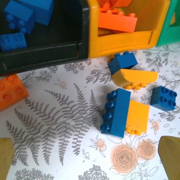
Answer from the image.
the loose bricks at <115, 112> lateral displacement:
Right 0.04 metres
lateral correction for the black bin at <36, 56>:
Left
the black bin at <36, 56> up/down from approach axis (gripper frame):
Up 0.03 metres
